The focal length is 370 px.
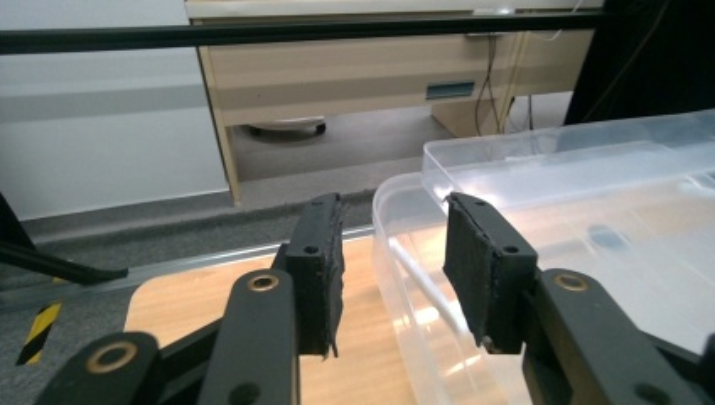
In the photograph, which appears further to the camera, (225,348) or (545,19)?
(545,19)

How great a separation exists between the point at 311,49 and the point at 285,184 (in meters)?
0.559

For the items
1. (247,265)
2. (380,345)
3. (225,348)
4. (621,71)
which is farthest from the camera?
(621,71)

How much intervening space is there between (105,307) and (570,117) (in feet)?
5.761

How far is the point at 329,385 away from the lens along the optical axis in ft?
0.983

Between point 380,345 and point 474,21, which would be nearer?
point 380,345

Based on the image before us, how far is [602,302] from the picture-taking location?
0.209 ft

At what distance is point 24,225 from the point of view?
1.209 meters

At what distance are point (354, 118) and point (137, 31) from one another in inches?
53.22

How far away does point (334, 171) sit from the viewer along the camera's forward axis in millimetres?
1618

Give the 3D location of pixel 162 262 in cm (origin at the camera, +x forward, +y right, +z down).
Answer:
(117.7, -62.8, 19.9)

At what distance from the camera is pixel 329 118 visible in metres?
2.018

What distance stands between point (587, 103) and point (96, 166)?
5.764ft

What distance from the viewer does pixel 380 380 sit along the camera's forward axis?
0.304 m

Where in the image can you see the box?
[592, 210]

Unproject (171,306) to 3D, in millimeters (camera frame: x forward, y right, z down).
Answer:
(354, -181, 102)

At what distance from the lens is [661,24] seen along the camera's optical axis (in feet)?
3.633

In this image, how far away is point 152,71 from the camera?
1061 millimetres
